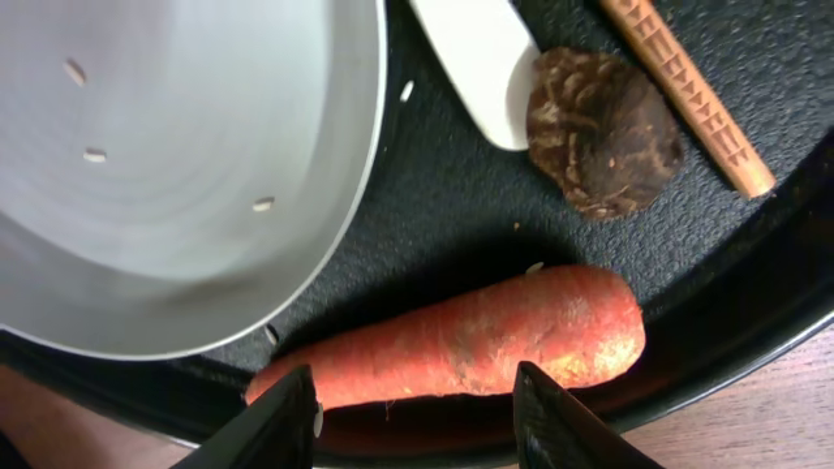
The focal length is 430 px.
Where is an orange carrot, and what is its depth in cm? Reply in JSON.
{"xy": [456, 339], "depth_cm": 11.5}
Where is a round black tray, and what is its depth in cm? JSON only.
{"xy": [456, 209], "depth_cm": 12.6}
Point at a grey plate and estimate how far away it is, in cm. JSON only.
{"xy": [170, 170], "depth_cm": 13.4}
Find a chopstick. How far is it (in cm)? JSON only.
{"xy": [684, 91], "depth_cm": 10.4}
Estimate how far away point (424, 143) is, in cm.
12.1
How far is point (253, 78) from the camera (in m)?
0.121
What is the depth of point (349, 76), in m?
0.115
